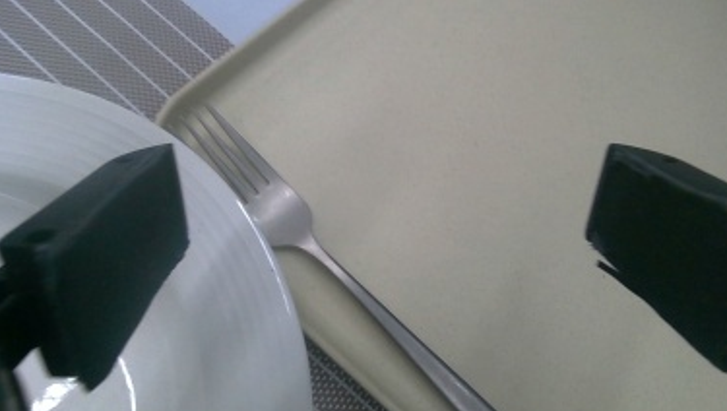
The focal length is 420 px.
In terms of distance to the camera, between the tray at <491, 113> and the fork at <284, 218> the larger belongs to the tray.
The estimated distance from the surface at <442, 384> to the woven striped placemat at <95, 33> is 206 millimetres.
Measured point to point, the fork at <284, 218> and the white plate at <231, 353> are 57 millimetres apart.
Seen from the camera, the surface at <442, 384> lies further off than the white plate at <231, 353> by about 33 millimetres.
Between the surface at <574, 293> and the surface at <8, 84>, the object deeper in the scene is the surface at <574, 293>.
Of the surface at <718, 158> and the woven striped placemat at <95, 33>, the one farther from the camera is the surface at <718, 158>.
Between the surface at <640, 239> and the surface at <435, 237>, the one closer to the camera is the surface at <640, 239>.
distance from the surface at <8, 84> to the tray at <491, 113> is roughly 185 millimetres
